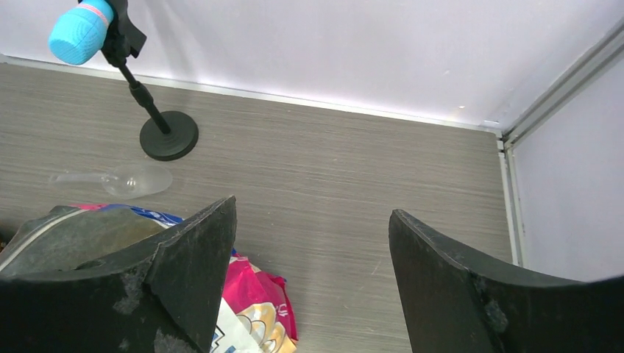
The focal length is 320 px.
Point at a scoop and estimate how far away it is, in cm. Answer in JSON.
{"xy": [135, 180], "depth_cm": 58.2}
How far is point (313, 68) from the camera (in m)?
0.617
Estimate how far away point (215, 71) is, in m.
0.664
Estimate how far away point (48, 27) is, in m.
0.622
